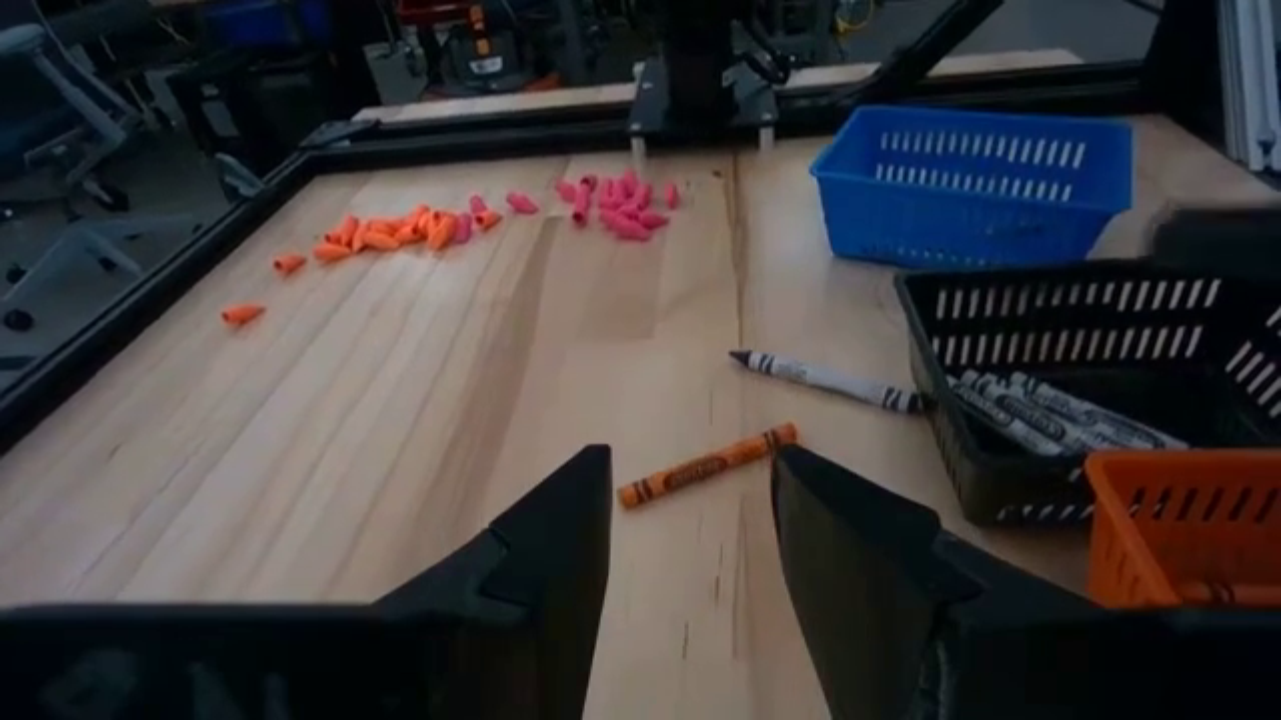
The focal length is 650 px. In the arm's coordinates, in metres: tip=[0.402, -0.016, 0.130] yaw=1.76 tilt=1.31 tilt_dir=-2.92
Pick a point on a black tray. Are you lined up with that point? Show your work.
Black tray: pixel (1121, 381)
Going straight down, the gripper lands: below the picture
Offset right in the picture ≈ 0.191 m
Offset up in the picture ≈ 0.154 m
Picture right, in the arm's axes = (cos(yaw), sin(yaw)) = (cos(1.76), sin(1.76)) = (-0.188, 0.982)
Picture up, in the arm's axes = (-sin(yaw), cos(yaw)) = (-0.982, -0.188)
Move = offset right × picture right + offset up × picture up = 0.191 × (-0.188, 0.982) + 0.154 × (-0.982, -0.188) = (-0.187, 0.159) m
New position = tip + move = (0.402, -0.016) + (-0.187, 0.159) = (0.215, 0.143) m
Length of the move = √((-0.187)² + 0.159²) = 0.245 m
Lined up (within 0.02 m)? 0.245 ≥ 0.02, so no
